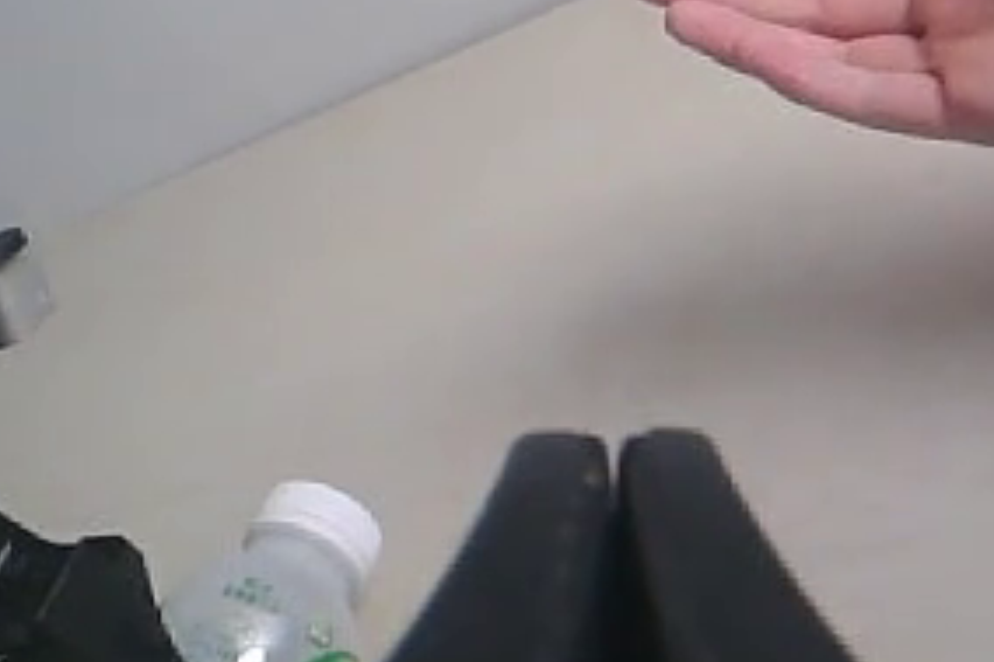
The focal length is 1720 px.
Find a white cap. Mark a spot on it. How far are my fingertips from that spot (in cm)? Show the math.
Where the fingertips would meet: pixel (595, 538), depth: about 12.0 cm
White cap: pixel (316, 513), depth: about 53.7 cm
Forward = object depth - fingertip depth = 53.7 - 12.0 = 41.7 cm
Right of the fingertips: about -8.8 cm
Down from the fingertips: about 10.3 cm
Total distance = sqrt(forward^2 + right^2 + down^2) = sqrt(41.7^2 + (-8.8)^2 + 10.3^2) = 43.8 cm
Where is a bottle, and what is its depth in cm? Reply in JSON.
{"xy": [264, 621], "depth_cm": 50.1}
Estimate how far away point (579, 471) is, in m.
0.109
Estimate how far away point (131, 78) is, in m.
0.976
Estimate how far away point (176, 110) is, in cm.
98.4
